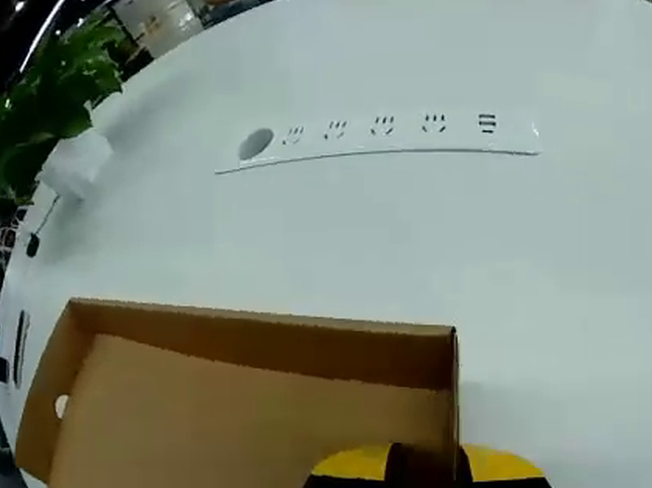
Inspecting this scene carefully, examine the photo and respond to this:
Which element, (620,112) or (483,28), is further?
(483,28)

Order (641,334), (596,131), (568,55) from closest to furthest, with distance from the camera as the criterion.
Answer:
1. (641,334)
2. (596,131)
3. (568,55)

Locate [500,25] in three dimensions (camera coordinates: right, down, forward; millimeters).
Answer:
(174, -268, 282)

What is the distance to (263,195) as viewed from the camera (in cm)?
25.0

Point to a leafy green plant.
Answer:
(38, 115)

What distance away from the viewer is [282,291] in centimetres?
20.1

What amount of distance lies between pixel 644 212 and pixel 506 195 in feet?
0.32

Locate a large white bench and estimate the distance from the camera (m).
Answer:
[638, 278], 0.119 m

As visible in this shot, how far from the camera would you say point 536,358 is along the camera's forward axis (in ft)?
0.42

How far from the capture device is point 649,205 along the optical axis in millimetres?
134

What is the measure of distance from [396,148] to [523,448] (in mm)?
204

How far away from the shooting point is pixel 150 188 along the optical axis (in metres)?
0.34

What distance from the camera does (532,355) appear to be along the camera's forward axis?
0.13 metres

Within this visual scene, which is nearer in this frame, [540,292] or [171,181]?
[540,292]

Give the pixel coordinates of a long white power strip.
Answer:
(382, 137)

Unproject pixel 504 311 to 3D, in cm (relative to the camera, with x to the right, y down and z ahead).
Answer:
(8.9, 3.3, 14.4)

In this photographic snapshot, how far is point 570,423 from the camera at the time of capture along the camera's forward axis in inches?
4.11

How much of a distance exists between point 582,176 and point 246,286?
0.23 meters

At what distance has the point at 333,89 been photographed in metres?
0.29

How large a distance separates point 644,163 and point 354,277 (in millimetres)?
225
